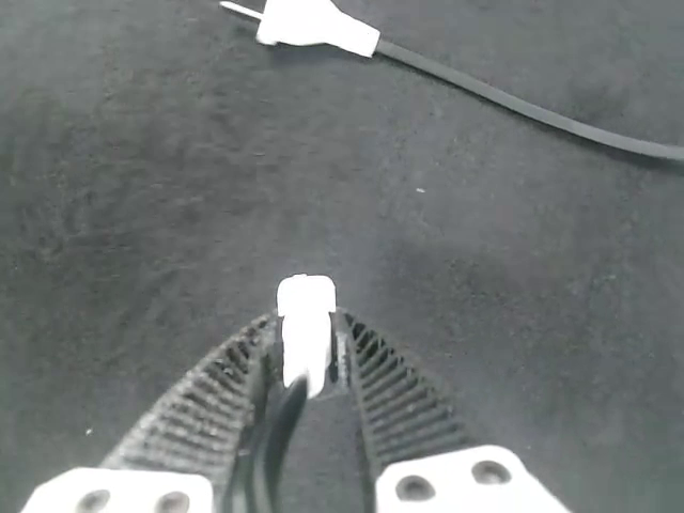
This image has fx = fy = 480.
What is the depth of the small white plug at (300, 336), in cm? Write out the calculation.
Real span ≈ 1.2 cm
Endpoints: (282, 336), (330, 336)
Apparent span = 330 − 282 = 48 px
Depth = focal length × real span ÷ apparent span = 480 × 1.2 ÷ 48 = 12.0 cm
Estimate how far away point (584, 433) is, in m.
0.189
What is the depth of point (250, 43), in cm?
17.3
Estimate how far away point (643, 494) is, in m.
0.192
